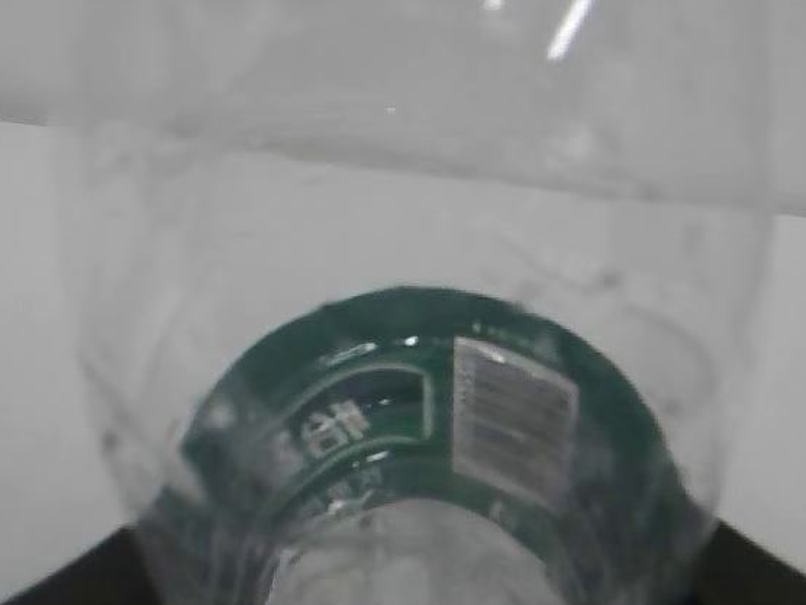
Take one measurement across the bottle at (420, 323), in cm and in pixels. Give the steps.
Real span ≈ 25.3 cm
Edges: (80, 323), (750, 323)
Apparent span = 750 − 80 = 670 px
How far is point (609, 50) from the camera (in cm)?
35.1
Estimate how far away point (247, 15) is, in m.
0.35
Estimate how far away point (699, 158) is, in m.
0.38
